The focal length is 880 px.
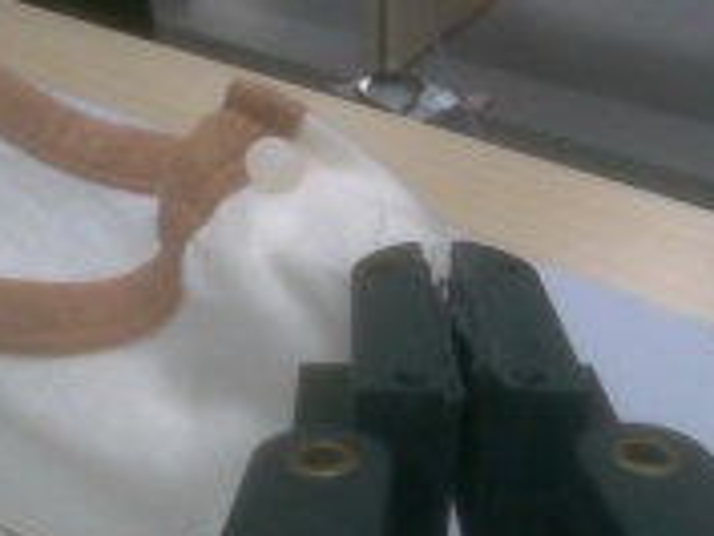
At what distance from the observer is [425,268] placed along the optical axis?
104 mm

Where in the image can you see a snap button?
(272, 163)

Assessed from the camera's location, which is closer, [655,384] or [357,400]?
[357,400]

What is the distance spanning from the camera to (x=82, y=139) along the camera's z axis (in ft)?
0.533

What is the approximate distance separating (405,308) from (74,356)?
69 mm

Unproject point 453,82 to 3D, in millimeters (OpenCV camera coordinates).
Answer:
(208, -399, 1881)

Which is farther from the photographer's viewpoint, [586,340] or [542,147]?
[542,147]

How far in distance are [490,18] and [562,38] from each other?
19.6 centimetres

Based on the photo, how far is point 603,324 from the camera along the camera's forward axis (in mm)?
301

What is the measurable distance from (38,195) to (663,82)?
189.6 cm

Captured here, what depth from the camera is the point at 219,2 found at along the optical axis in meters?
2.225

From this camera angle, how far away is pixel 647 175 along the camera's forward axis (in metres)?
1.600

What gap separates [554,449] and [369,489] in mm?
21

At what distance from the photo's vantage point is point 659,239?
37.2cm

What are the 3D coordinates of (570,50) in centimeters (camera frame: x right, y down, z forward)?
(48.7, -49.7, 199.1)

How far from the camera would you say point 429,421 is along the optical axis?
0.251 feet

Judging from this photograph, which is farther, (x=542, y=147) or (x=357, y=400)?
(x=542, y=147)

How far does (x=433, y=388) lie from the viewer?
0.076 metres
